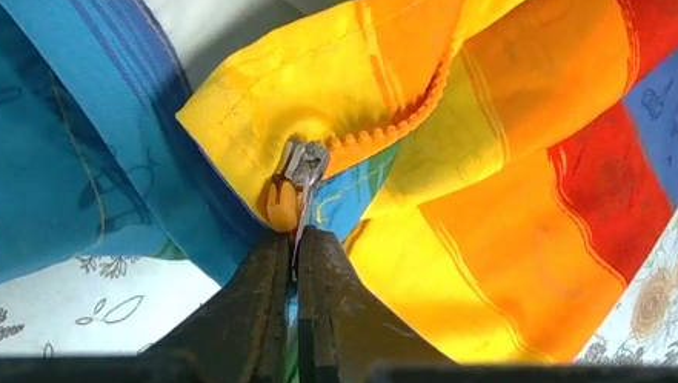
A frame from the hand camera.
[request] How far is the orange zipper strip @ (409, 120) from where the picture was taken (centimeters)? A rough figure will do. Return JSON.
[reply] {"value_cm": 16}
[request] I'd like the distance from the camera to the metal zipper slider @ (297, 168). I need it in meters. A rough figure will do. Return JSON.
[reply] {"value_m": 0.14}
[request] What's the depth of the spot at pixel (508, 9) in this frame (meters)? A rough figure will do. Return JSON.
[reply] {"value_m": 0.21}
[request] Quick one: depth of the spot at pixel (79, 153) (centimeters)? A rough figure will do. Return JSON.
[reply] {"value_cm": 13}
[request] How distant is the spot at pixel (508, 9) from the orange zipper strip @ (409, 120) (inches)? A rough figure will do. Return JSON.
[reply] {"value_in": 3}
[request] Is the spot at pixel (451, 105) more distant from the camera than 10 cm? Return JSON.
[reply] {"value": true}
